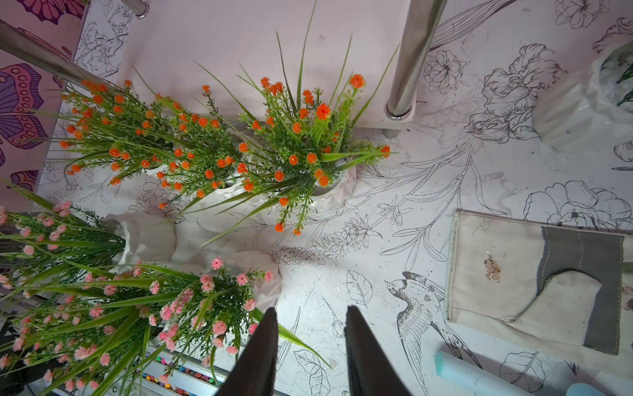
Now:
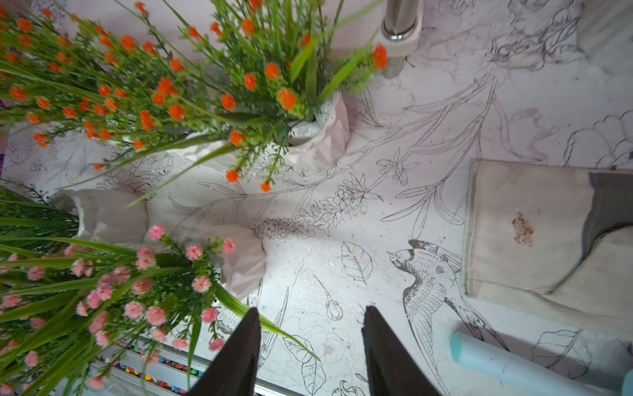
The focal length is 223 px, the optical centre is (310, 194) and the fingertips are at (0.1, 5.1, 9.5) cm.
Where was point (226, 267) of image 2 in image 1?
[255, 289]
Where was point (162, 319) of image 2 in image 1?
[224, 330]
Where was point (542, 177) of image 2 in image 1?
[507, 227]
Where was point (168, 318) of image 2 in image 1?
[226, 330]
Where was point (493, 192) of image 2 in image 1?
[470, 237]
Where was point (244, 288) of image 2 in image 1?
[266, 307]
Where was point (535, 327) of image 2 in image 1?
[502, 349]
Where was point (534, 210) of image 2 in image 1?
[500, 253]
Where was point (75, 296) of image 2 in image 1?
[135, 309]
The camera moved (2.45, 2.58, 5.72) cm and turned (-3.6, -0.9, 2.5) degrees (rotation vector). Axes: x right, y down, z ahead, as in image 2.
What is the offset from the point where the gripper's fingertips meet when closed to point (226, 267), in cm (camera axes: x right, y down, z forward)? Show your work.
Same point in image 1: (255, 289)
Lens distortion: small
Corrected for the turn = (255, 289) rotated by (3.6, 0.9, -2.5) degrees = (264, 275)
Disparity in x = 264 − 226 = 38 px
Pixels from centre = 264 − 310 = -46 px
Depth = (focal length × move right − pixels from centre × move ahead) ÷ disparity = (223 × 2.45 − (-46) × 5.72) ÷ 38 = (546.35 − (-263.12)) ÷ 38 = 809.47 ÷ 38 = 21.3 cm
Right of the camera ≈ -8.0 cm
Down from the camera ≈ 6.5 cm
From the fingertips = (right, down, depth) − fingertips = (-8.0, 6.5, 21.3) − (0.1, 5.1, 9.5) = (-8.1, 1.4, 11.8) cm
Between the fingers? no
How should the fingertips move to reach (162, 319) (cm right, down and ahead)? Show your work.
Same point in image 1: (224, 330)
Lens distortion: small
Corrected for the turn = (224, 330) rotated by (3.6, 0.9, -2.5) degrees = (236, 314)
Disparity in x = 236 − 162 = 74 px
Pixels from centre = 236 − 310 = -74 px
Depth = (focal length × move right − pixels from centre × move ahead) ÷ disparity = (223 × 2.45 − (-74) × 5.72) ÷ 74 = (546.35 − (-423.28)) ÷ 74 = 969.63 ÷ 74 = 13.1 cm
Right of the camera ≈ -8.7 cm
Down from the camera ≈ 6.9 cm
From the fingertips = (right, down, depth) − fingertips = (-8.7, 6.9, 13.1) − (0.1, 5.1, 9.5) = (-8.8, 1.8, 3.6) cm
Between the fingers? no
